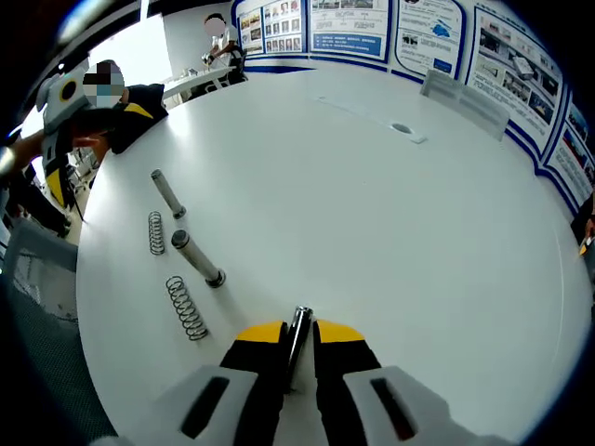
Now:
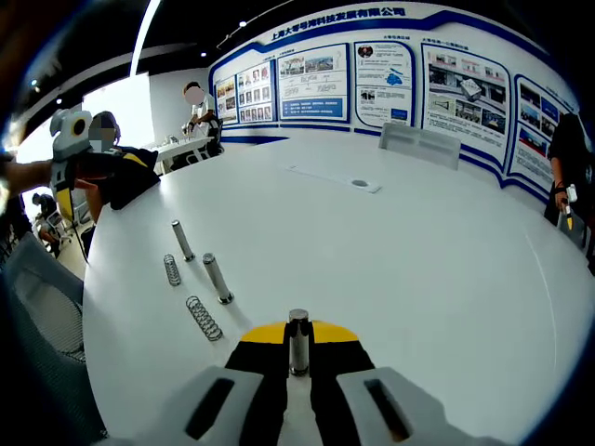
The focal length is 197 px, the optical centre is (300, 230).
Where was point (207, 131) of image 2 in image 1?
[229, 61]
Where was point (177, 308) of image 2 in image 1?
[158, 287]
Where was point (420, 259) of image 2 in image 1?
[467, 252]
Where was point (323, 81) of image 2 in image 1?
[361, 18]
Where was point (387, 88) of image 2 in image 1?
[432, 38]
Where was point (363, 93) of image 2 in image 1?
[405, 37]
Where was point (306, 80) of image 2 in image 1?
[341, 15]
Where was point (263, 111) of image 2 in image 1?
[292, 42]
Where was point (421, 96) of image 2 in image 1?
[469, 55]
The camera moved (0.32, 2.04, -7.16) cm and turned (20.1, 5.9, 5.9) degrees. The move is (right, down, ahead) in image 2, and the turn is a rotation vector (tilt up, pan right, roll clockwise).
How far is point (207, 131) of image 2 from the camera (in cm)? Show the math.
Same point in image 1: (229, 61)
Lens distortion: too large to triangulate
Depth by eye: about 215.1 cm
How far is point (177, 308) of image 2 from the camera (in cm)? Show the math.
Same point in image 1: (158, 287)
Lens distortion: too large to triangulate
Depth by eye: about 16.7 cm
